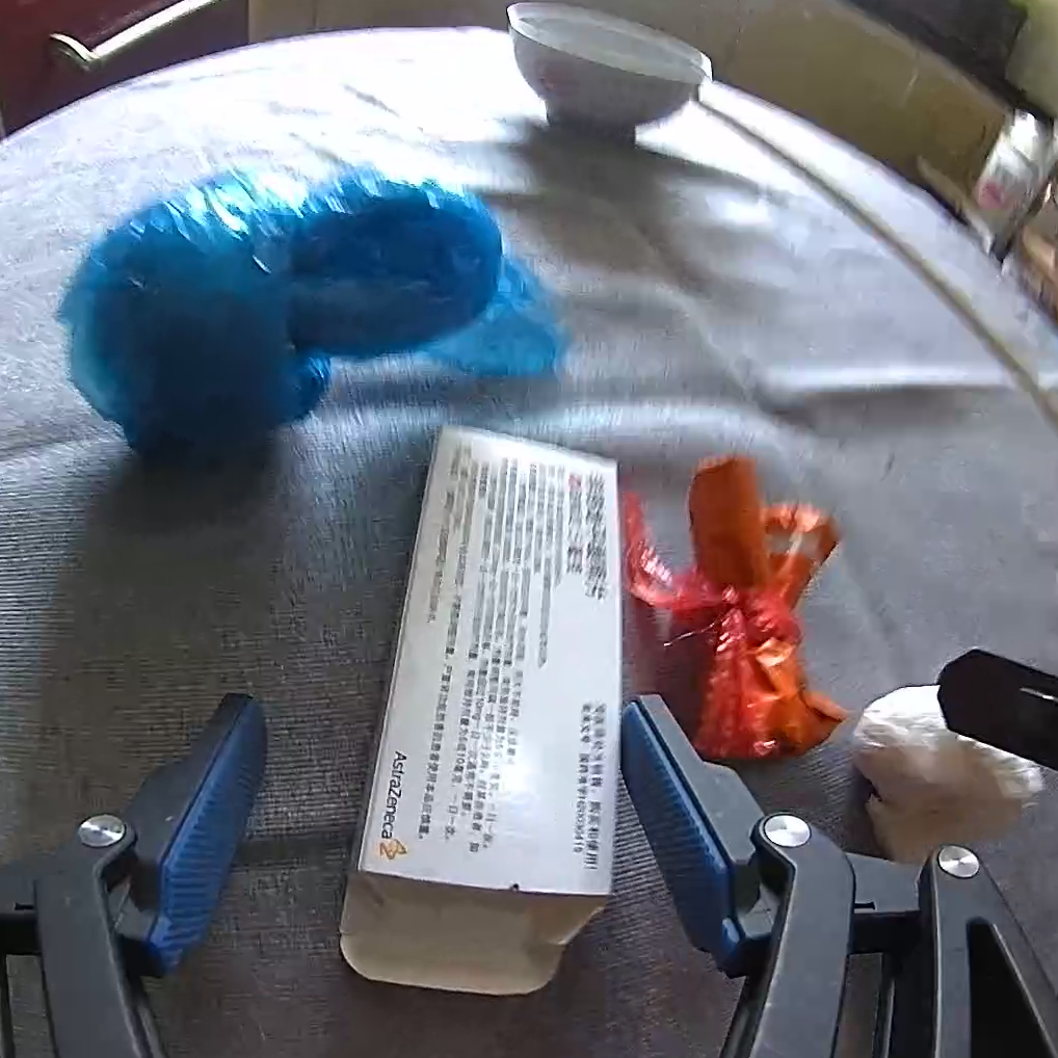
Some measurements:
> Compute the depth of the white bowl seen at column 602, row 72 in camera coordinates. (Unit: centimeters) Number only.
24.7
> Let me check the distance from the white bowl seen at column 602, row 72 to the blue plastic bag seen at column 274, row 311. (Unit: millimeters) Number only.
251
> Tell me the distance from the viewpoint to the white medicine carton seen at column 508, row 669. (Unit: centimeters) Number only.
12.2
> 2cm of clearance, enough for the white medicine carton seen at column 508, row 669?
No.
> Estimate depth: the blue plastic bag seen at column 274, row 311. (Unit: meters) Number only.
0.123
